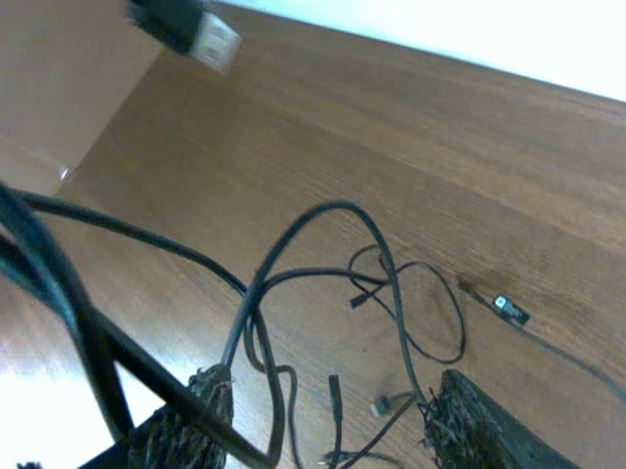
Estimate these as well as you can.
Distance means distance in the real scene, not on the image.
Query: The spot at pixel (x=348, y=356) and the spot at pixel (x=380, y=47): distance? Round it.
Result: 42cm
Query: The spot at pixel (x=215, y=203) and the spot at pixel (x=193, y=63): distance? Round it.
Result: 32cm
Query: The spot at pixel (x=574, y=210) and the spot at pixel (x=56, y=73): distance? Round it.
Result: 81cm
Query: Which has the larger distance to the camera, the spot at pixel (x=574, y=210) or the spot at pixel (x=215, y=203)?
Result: the spot at pixel (x=215, y=203)
